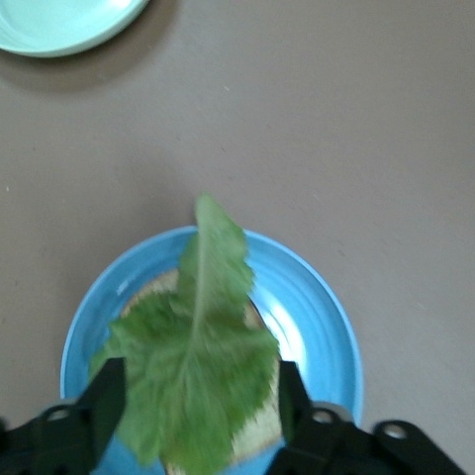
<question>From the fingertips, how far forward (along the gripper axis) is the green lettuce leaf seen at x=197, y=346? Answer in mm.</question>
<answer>Around 77 mm</answer>
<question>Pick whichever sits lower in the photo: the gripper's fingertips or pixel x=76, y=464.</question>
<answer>Pixel x=76, y=464</answer>
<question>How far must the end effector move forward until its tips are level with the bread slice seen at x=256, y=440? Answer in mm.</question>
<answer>Around 77 mm</answer>
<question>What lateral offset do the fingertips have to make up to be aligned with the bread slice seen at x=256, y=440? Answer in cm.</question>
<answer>3.0 cm right</answer>
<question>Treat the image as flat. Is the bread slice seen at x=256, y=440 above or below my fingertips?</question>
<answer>Below</answer>
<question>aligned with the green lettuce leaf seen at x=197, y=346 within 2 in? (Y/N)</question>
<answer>Y</answer>
